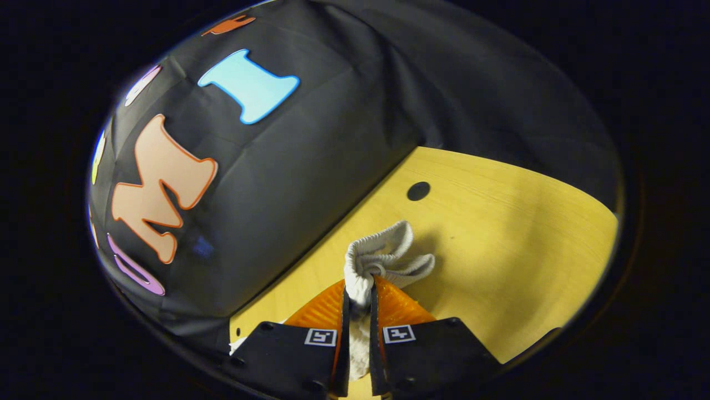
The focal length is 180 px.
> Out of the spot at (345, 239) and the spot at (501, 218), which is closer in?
The spot at (501, 218).
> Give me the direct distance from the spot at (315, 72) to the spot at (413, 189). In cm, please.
~38.5 cm.
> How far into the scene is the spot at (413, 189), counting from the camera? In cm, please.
~38.8 cm.
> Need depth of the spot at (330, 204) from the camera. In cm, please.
~42.7 cm.
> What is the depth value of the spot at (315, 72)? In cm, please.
~28.7 cm.
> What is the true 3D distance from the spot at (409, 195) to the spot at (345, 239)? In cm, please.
~18.8 cm.
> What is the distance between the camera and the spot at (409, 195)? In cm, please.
~38.2 cm.
